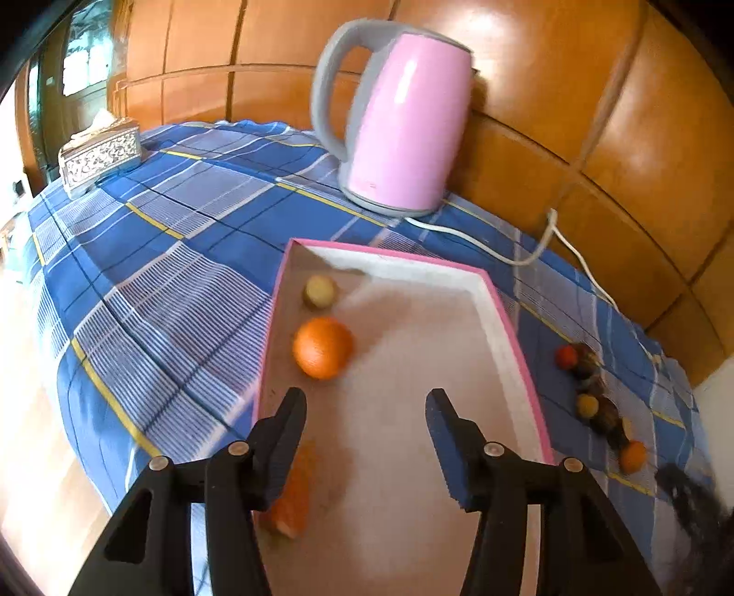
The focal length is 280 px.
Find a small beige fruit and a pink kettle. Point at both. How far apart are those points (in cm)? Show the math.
Small beige fruit: pixel (319, 289), depth ≈ 20.6 cm
Pink kettle: pixel (404, 128), depth ≈ 25.3 cm
Offset across the image ≈ 20.0 cm
Depth offset = 25.3 − 20.6 = 4.7 cm
Total distance = √(offset across the image² + depth offset²) = √(20.0² + 4.7²) = 20.5 cm
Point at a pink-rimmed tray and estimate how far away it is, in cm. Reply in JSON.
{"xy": [504, 321], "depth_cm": 22.4}
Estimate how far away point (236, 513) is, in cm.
4.9
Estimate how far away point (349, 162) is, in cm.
30.5
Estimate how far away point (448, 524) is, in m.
0.137
